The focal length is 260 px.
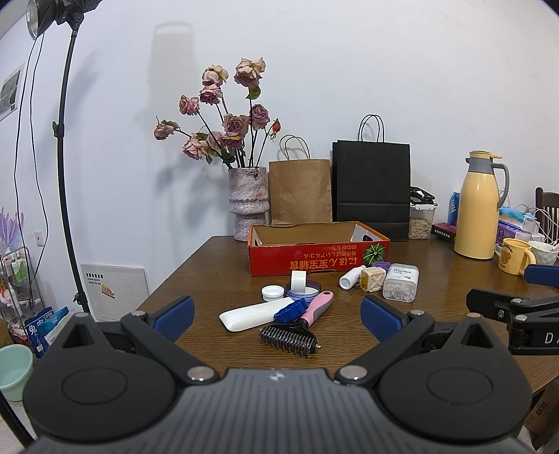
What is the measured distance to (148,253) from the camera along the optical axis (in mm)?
1023

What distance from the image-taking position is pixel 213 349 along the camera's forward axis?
13.02 inches

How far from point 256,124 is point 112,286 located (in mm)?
1006

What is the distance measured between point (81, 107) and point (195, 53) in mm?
626

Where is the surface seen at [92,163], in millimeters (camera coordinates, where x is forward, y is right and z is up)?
(940, -851, 316)

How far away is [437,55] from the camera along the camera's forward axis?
74.9 centimetres

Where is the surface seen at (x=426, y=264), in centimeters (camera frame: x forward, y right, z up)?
(60.5, 39.0, -8.3)

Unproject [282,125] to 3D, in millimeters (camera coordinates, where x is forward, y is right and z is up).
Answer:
(875, 16, 384)

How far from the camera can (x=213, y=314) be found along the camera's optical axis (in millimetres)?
423

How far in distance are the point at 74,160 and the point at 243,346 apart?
1220mm

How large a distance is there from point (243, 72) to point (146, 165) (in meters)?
0.610

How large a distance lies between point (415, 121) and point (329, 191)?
0.457 meters

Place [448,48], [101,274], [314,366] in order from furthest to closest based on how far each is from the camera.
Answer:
[101,274] > [448,48] > [314,366]

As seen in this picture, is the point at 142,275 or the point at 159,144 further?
the point at 142,275

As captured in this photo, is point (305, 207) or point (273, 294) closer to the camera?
point (273, 294)

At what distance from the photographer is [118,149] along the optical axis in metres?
0.921

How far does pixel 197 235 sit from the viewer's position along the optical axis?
0.991m

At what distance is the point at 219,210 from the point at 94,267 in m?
0.737

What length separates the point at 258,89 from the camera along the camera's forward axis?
0.611 meters

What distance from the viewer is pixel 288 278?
0.572m

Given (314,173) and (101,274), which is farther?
(101,274)

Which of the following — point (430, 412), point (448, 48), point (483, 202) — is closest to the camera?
point (430, 412)

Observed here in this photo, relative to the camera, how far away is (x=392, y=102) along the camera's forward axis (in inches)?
32.49
